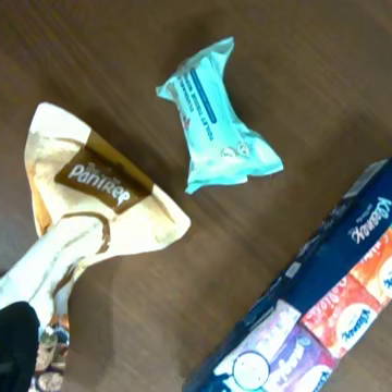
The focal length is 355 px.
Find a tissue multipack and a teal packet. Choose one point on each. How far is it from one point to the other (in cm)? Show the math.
Tissue multipack: at (344, 294), depth ≈ 27.4 cm
Teal packet: at (217, 114), depth ≈ 28.2 cm
Difference in the image plane ≈ 17.3 cm
Depth difference = 28.2 - 27.4 = 0.8 cm
Straight-line distance = sqrt(difference in the image plane^2 + depth difference^2) = sqrt(17.3^2 + 0.8^2) = 17.3 cm
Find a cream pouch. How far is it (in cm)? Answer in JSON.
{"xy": [94, 196], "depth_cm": 27.0}
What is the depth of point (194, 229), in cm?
32.1
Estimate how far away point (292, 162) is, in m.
0.340
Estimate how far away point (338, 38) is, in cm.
36.0
